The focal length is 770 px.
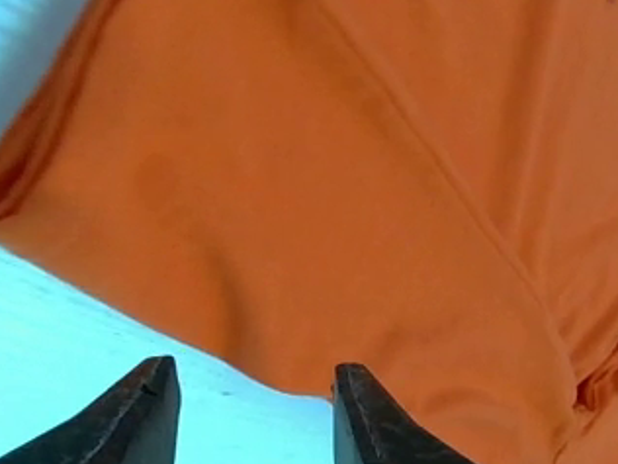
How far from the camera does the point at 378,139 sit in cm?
25.5

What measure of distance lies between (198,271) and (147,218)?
0.03m

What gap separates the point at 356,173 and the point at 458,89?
5.6 cm

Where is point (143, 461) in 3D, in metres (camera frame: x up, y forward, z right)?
(-0.035, 0.114, -0.025)

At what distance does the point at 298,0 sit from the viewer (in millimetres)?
205

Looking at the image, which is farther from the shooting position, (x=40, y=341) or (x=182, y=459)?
(x=182, y=459)

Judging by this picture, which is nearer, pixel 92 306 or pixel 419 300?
pixel 92 306

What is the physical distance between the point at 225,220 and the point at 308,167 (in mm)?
33

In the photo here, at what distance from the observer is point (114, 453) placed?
96 millimetres

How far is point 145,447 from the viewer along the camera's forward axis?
11.5cm

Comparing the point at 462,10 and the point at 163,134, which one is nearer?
the point at 163,134

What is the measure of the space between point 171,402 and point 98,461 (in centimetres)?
5.0

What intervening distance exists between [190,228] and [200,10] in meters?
0.06

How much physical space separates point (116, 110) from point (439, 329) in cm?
18.7

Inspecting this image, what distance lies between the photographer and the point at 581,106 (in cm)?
33.9

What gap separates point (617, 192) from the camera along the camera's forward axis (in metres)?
0.40

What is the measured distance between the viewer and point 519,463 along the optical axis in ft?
1.46

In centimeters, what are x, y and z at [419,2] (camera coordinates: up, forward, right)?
(7.2, 25.1, 3.5)

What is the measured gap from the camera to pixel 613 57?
0.34m

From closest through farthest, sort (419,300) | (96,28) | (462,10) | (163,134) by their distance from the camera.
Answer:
(96,28), (163,134), (462,10), (419,300)

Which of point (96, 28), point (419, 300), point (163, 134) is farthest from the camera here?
point (419, 300)

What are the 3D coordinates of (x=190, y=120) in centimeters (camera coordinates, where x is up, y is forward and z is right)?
(3.0, 21.0, -3.2)

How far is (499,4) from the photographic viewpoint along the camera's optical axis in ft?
0.92
